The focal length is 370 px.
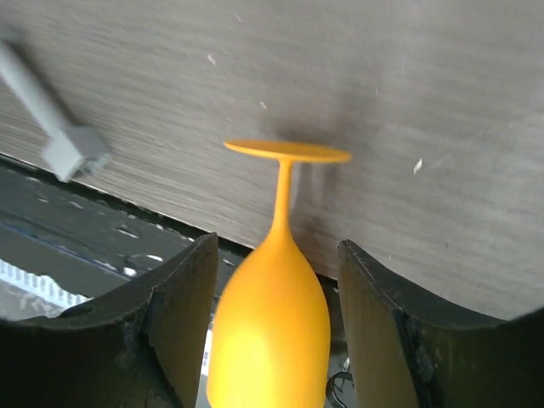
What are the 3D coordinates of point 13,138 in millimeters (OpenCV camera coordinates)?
(-241, -61, 345)

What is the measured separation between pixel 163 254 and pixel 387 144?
0.20 meters

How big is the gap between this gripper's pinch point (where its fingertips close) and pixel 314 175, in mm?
117

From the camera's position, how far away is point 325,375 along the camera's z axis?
0.24m

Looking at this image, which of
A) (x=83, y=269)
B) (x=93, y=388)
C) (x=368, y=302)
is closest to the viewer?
(x=93, y=388)

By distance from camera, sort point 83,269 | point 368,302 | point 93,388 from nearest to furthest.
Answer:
point 93,388 < point 368,302 < point 83,269

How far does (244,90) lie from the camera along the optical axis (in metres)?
0.26

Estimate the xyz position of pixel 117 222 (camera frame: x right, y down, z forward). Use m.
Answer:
(-0.136, 0.016, 0.326)

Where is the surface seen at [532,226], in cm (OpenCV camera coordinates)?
(15.9, 1.4, 21.8)

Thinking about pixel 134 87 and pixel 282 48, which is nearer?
pixel 282 48

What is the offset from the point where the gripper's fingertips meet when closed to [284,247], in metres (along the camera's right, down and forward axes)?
(0.007, 0.010, 0.077)

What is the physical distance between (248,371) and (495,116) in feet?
0.69

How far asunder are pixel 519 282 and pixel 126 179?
0.30m

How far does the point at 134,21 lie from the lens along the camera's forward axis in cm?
27.3

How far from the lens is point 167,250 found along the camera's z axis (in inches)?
12.39

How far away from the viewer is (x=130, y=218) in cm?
32.1

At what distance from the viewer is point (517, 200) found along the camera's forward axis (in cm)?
21.8

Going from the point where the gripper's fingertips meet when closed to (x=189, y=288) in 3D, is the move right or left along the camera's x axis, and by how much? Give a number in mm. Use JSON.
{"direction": "left", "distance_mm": 24}

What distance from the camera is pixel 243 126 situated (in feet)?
0.87

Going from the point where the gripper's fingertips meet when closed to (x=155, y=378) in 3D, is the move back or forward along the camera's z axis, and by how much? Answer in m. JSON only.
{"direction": "back", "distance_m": 0.071}

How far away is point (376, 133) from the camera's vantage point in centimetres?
23.6

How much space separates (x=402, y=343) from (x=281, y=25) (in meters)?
0.22

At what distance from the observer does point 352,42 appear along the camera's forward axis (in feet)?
0.74

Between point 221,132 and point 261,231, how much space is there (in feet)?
0.26

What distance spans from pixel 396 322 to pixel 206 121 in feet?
0.76

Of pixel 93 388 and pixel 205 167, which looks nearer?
pixel 93 388

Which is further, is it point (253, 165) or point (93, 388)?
point (253, 165)
